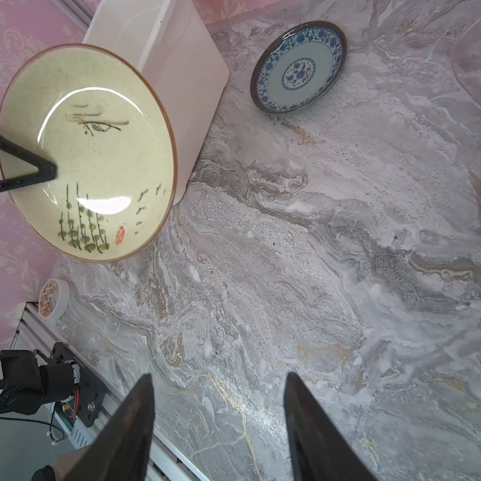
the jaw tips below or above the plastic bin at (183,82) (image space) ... below
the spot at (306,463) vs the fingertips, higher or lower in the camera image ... lower
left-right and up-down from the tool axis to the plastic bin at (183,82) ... 54 millimetres left, then 100 millimetres up
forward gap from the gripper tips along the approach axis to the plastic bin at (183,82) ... 426 millimetres
